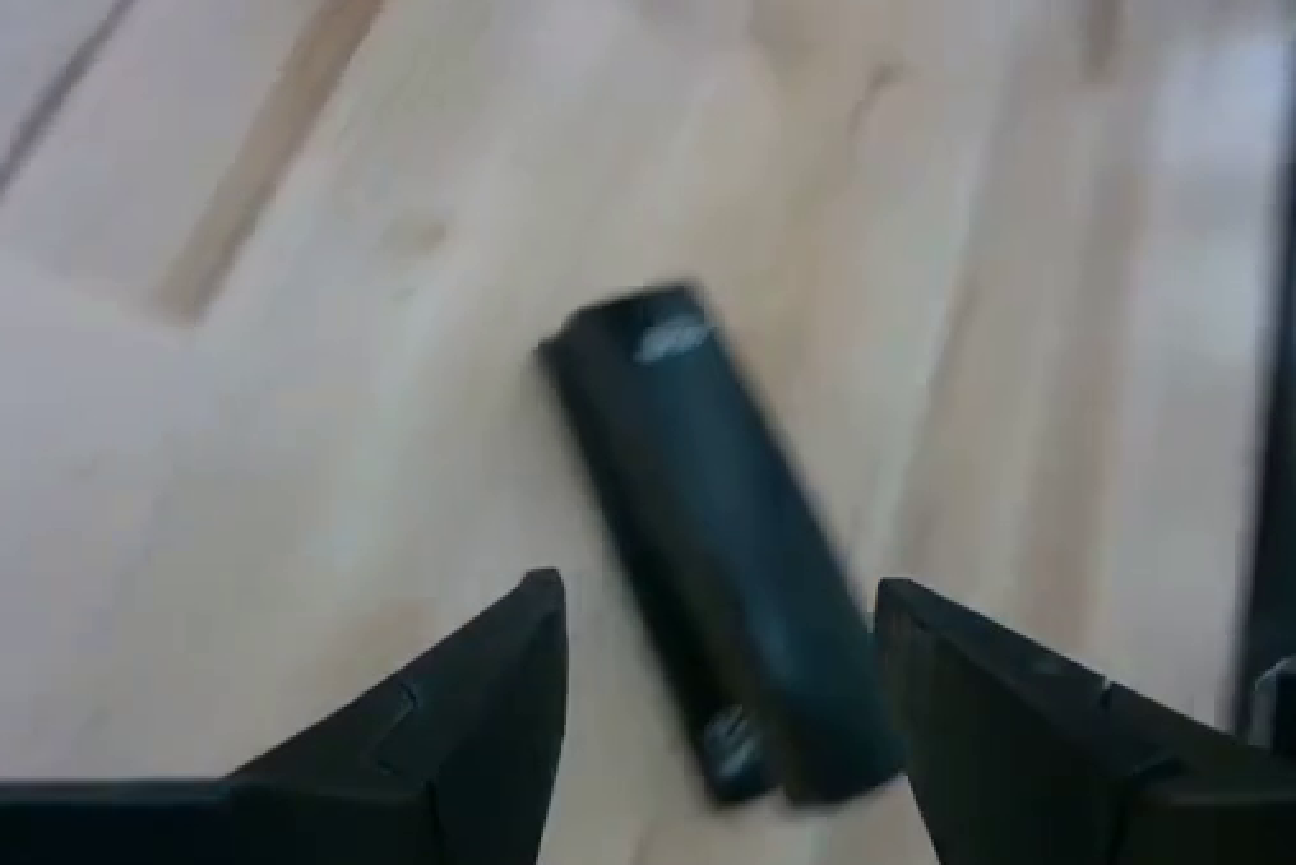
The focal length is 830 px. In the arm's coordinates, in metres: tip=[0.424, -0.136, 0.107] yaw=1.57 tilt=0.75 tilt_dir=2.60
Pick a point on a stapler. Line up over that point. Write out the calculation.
Stapler: at (705, 552)
Spot straight below the gripper: (532, 649)
Offset right in the image ≈ 0.019 m
Offset up in the image ≈ 0.016 m
Image right, in the arm's axes = (cos(yaw), sin(yaw)) = (cos(1.57), sin(1.57)) = (0.001, 1.000)
Image up, in the arm's axes = (-sin(yaw), cos(yaw)) = (-1.000, 0.001)
Move = offset right × image right + offset up × image up = 0.019 × (0.001, 1.000) + 0.016 × (-1.000, 0.001) = (-0.016, 0.019) m
New position = tip + move = (0.424, -0.136) + (-0.016, 0.019) = (0.408, -0.117) m
Distance to move = √((-0.016)² + 0.019²) = 0.025 m
Lined up before moving (within 0.02 m)? 0.025 ≥ 0.02, so no
